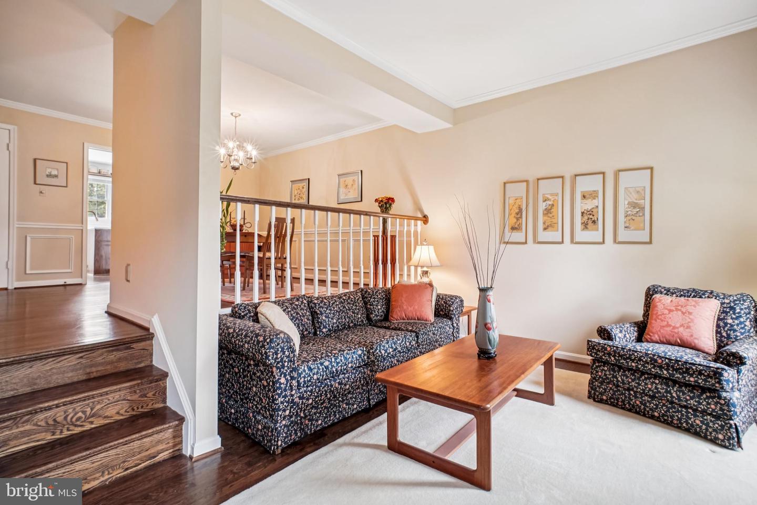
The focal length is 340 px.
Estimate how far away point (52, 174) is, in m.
4.604
